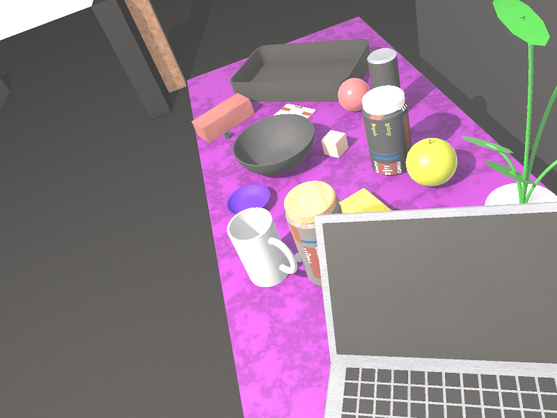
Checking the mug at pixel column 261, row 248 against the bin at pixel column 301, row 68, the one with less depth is the mug.
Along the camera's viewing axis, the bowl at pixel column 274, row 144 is 97 centimeters out.
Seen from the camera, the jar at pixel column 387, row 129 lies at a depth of 75 centimeters.
